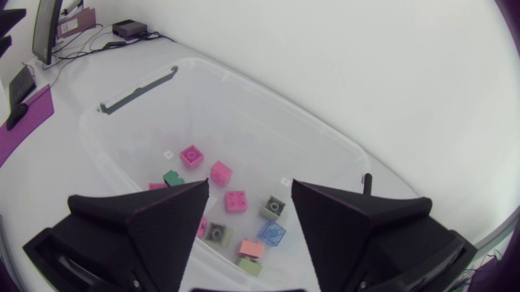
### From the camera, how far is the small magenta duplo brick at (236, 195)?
~29 centimeters

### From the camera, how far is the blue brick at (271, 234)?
~26 centimeters

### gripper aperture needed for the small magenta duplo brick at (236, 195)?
~3 centimeters

